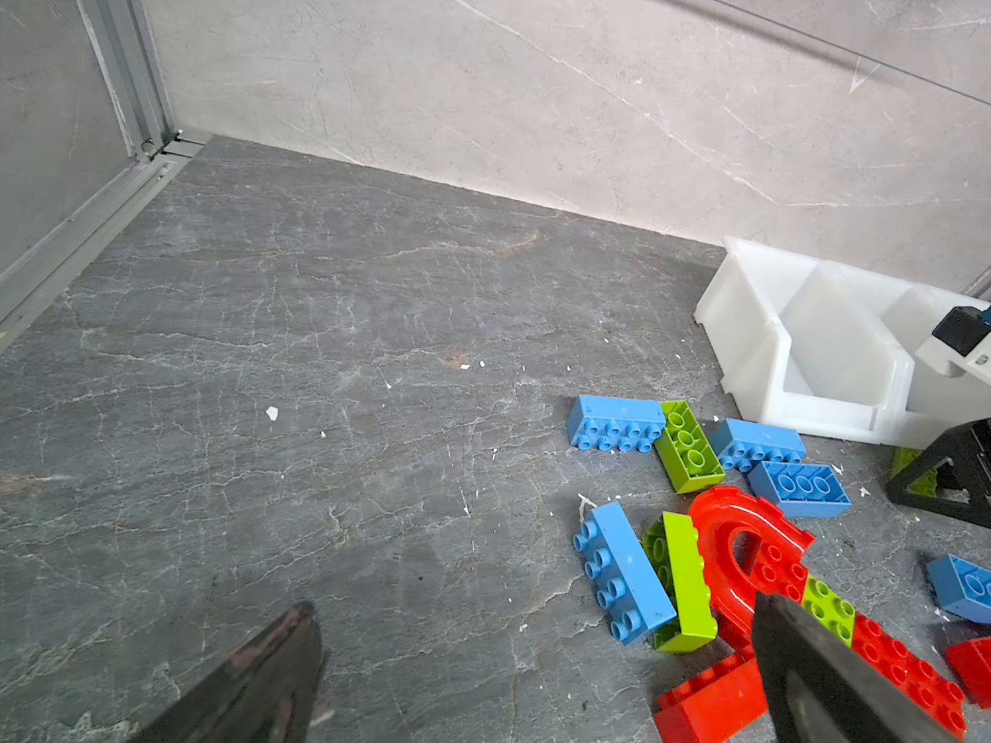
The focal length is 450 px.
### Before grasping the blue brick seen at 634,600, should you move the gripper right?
yes

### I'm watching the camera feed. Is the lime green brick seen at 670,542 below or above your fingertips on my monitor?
above

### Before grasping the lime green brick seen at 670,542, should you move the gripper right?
yes

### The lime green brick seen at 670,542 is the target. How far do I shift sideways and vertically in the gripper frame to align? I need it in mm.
right: 76 mm, then down: 109 mm

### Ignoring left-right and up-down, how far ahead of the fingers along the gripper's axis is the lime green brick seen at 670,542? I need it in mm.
approximately 129 mm

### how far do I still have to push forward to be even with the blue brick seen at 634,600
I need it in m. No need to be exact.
approximately 0.09 m

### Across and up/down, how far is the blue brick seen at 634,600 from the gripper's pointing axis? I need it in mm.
right: 48 mm, then down: 112 mm

